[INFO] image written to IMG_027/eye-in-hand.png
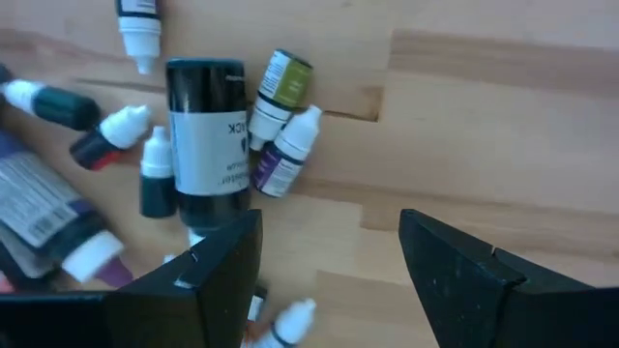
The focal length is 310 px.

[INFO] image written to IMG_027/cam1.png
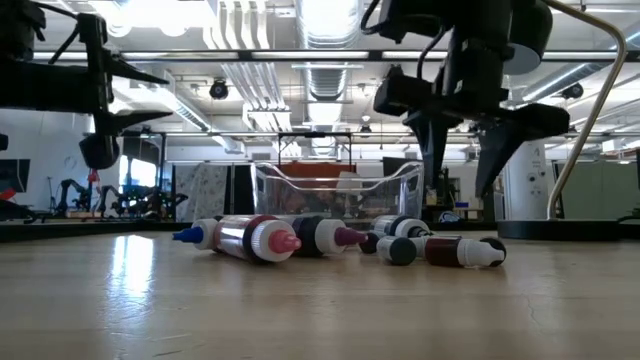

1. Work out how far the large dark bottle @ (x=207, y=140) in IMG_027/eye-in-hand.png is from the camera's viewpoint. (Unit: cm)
approximately 13.6 cm
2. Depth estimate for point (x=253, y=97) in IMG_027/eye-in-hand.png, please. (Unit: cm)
approximately 16.0 cm
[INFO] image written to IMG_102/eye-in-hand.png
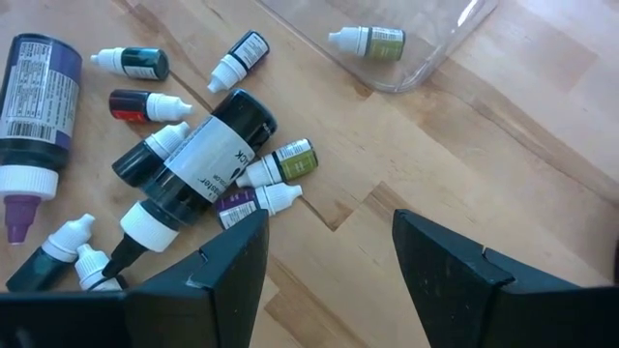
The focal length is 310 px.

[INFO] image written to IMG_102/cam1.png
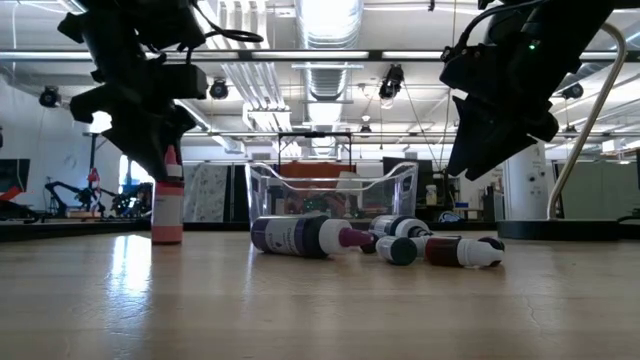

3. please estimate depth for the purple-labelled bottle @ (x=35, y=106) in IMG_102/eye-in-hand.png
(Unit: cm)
approximately 17.5 cm
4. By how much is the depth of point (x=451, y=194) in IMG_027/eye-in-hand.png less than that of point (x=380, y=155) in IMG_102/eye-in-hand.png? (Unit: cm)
3.9 cm
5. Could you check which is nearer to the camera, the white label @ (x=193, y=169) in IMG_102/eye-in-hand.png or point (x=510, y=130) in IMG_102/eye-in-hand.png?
the white label @ (x=193, y=169) in IMG_102/eye-in-hand.png
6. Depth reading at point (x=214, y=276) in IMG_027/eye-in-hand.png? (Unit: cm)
approximately 6.6 cm
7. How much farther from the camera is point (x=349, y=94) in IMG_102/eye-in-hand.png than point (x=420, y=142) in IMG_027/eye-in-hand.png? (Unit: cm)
5.6 cm
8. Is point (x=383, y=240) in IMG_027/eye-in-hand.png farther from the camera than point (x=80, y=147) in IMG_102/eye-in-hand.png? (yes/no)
no
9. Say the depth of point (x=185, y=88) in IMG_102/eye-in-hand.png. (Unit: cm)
approximately 21.3 cm
